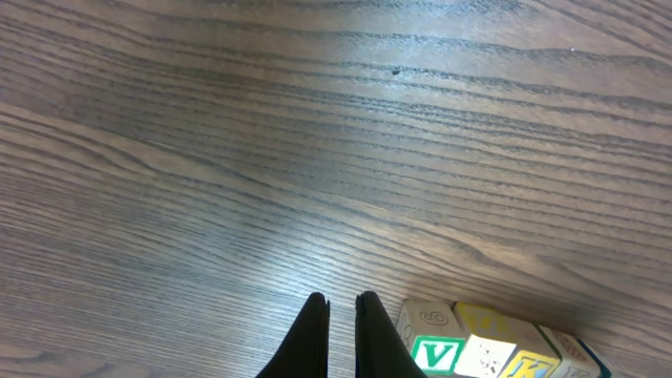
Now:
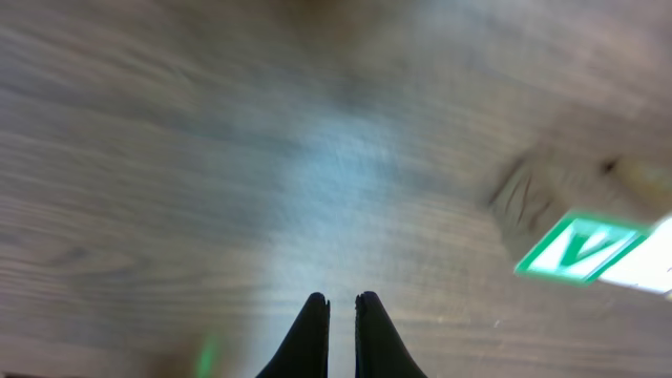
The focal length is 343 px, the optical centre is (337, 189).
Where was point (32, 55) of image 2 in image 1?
[138, 248]
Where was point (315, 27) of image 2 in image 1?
[290, 241]
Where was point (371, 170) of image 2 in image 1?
hidden
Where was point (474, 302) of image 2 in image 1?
out of view
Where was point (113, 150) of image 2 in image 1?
[164, 297]
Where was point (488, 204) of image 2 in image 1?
hidden
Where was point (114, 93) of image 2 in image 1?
[177, 267]
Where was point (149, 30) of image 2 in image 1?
[206, 240]
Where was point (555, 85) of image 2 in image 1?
[408, 267]
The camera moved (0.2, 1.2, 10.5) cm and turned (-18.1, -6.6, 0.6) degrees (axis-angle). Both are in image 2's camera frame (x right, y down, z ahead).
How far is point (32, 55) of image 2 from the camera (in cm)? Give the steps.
In image 1: (138, 248)
Lens distortion: small
With the camera's turn undone = (138, 248) rotated by (18.1, 6.6, -0.6) degrees = (189, 140)
Disparity in x = 189 − 32 = 157 px
Pixels from centre = 189 − 337 = -148 px
Depth = (focal length × move right − pixels from centre × move ahead) ÷ disparity = (343 × 0.2 − (-148) × 10.5) ÷ 157 = (68.6 − (-1554)) ÷ 157 = 1622.6 ÷ 157 = 10.3 cm
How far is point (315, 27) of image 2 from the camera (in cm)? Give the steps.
In image 1: (290, 241)
Lens distortion: small
With the camera's turn undone = (290, 241) rotated by (18.1, 6.6, -0.6) degrees = (330, 132)
Disparity in y = 132 − 27 = 105 px
Pixels from centre = 132 − 189 = -57 px
Depth = (focal length × move down − pixels from centre × move ahead) ÷ disparity = (343 × 1.2 − (-57) × 10.5) ÷ 105 = (411.6 − (-598.5)) ÷ 105 = 1010.1 ÷ 105 = 9.6 cm
